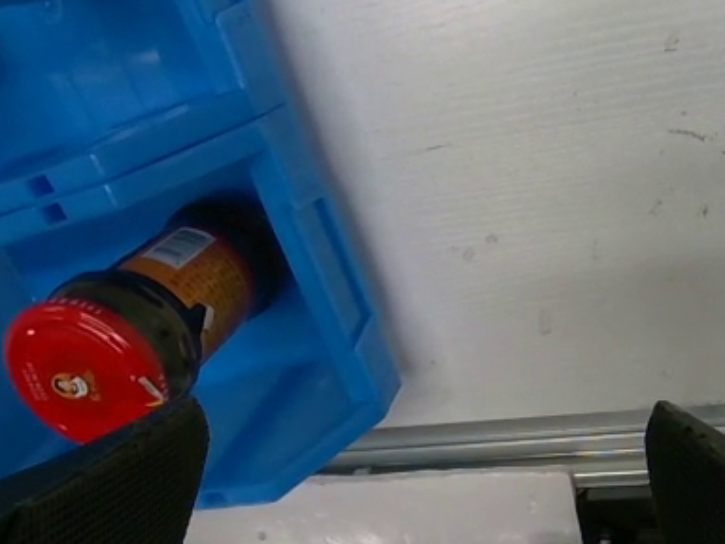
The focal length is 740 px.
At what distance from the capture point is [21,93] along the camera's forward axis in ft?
1.36

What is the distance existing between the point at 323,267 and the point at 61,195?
4.35 inches

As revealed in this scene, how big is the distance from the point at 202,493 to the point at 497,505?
0.18m

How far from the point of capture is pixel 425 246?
1.233 ft

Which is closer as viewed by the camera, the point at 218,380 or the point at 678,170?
the point at 678,170

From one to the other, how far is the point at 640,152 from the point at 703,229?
47 millimetres

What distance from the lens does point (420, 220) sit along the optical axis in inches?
14.62

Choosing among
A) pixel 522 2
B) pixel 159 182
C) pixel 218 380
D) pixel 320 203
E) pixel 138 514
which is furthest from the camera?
pixel 218 380

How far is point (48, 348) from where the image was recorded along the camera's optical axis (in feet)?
0.95

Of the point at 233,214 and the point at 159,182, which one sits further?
the point at 233,214

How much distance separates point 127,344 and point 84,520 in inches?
7.18

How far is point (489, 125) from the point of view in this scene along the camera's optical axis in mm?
341

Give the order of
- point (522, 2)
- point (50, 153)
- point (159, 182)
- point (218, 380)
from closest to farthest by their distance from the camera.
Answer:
1. point (159, 182)
2. point (522, 2)
3. point (50, 153)
4. point (218, 380)

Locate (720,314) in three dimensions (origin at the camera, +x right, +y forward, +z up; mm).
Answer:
(172, 338, -20)

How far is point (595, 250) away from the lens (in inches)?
13.64

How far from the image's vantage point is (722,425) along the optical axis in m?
0.36

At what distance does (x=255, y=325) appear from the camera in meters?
0.43

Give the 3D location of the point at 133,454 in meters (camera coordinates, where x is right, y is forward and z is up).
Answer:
(-0.036, 0.120, -0.029)

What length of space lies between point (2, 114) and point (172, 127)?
17.7cm

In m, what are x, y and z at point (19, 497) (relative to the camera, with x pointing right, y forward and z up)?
(-0.043, 0.097, -0.029)

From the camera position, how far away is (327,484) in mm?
461

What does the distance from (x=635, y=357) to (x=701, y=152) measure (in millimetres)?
109

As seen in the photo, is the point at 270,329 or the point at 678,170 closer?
the point at 678,170
